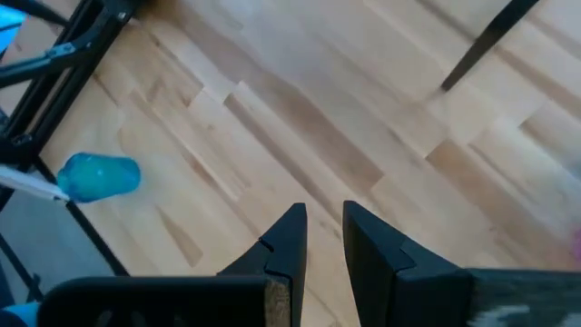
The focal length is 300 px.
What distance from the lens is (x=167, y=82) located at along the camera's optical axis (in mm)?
451

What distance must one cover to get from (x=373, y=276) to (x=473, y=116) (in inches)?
13.01

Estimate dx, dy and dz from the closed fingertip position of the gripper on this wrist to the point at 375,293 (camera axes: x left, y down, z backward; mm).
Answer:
(-9, 14, 36)

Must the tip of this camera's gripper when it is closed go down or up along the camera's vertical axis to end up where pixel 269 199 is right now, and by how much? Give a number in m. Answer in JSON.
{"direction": "down", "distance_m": 0.031}

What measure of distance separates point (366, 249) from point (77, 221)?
598 mm

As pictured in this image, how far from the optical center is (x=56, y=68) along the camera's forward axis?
1.445 ft

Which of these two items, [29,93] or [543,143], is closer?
[543,143]

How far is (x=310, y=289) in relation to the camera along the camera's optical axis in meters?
0.396

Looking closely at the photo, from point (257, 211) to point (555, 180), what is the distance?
352 mm

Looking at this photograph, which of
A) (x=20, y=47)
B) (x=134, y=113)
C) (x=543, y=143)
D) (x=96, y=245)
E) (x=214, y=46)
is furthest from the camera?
(x=20, y=47)

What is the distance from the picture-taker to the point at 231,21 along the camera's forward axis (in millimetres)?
418

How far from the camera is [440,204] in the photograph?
348mm

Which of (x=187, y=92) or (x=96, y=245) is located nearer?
(x=187, y=92)

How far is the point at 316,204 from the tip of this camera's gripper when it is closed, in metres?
0.284

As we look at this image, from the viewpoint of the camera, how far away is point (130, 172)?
0.450m

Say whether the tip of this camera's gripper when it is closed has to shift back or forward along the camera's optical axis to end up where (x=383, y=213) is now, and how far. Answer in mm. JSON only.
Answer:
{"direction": "forward", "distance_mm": 258}

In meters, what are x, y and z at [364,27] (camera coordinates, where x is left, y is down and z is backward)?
(-0.085, -0.169, -0.366)

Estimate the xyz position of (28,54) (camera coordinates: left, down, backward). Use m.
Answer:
(0.487, -0.199, -0.532)

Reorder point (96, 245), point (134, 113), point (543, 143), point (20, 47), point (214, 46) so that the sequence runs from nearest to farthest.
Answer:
1. point (543, 143)
2. point (214, 46)
3. point (134, 113)
4. point (96, 245)
5. point (20, 47)

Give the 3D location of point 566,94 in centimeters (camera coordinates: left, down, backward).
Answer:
(-28.6, -7.4, -31.0)

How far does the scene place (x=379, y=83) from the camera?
1.191 ft

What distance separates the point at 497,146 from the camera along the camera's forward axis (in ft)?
1.081

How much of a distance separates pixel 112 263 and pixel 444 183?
527 mm

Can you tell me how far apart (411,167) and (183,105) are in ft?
1.096

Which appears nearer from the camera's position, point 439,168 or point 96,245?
point 439,168

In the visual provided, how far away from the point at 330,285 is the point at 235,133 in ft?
0.805

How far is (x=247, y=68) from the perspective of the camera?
16.24 inches
